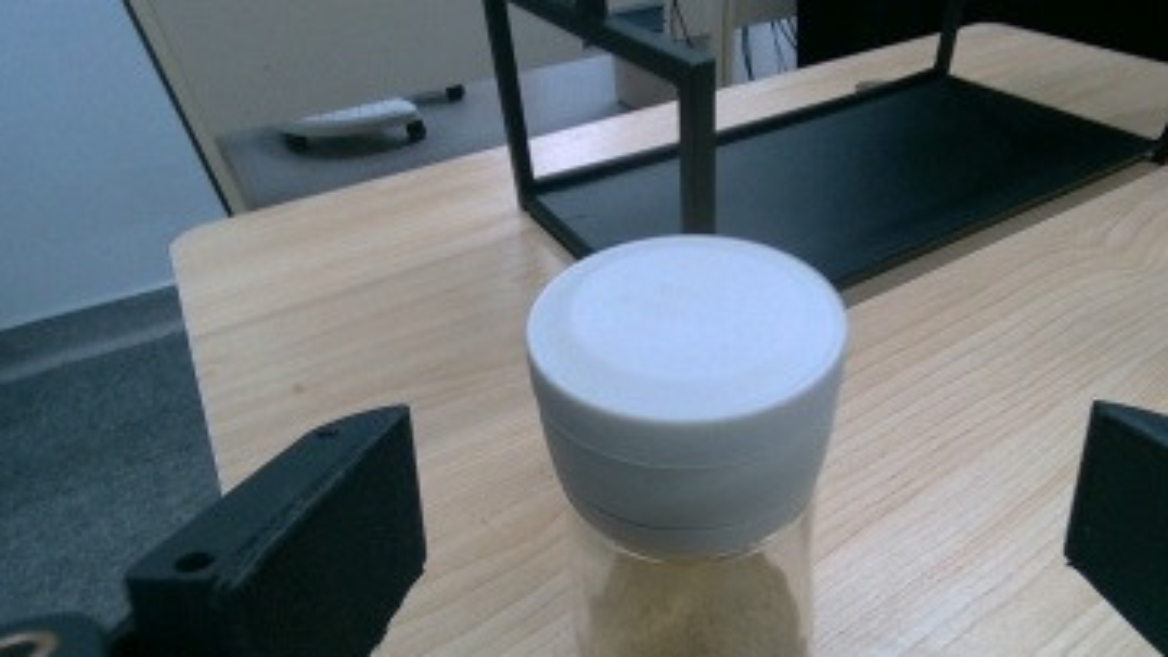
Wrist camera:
Query: how wide would u say the white lid at x=688, y=330 is
(in mm) Leave out the unit.
Result: 50
Query: Estimate depth: the white lid at x=688, y=330. (in mm) Leave out the unit.
Result: 125
